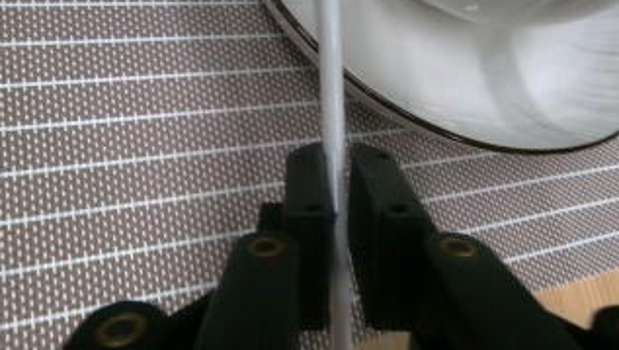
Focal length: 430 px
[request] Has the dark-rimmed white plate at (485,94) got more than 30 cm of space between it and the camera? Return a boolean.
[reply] False
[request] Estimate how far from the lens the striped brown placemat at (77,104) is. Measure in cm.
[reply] 12
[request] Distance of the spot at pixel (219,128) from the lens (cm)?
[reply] 13
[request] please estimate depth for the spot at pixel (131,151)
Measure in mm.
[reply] 120
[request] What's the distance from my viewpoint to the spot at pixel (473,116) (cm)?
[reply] 14
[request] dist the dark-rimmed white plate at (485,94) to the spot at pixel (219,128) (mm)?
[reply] 94
